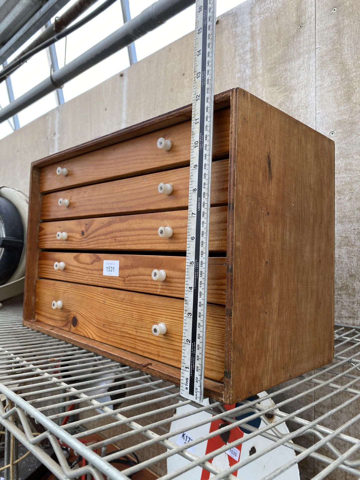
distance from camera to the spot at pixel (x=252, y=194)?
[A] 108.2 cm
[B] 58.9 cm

[B]

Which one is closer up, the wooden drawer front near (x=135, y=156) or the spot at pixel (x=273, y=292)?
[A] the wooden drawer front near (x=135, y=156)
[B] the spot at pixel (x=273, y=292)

[B]

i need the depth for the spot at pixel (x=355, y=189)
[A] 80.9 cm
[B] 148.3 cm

[A]

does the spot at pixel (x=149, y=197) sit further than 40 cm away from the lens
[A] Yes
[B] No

[A]

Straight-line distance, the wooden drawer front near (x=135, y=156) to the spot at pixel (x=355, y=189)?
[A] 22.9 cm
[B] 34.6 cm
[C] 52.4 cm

[B]

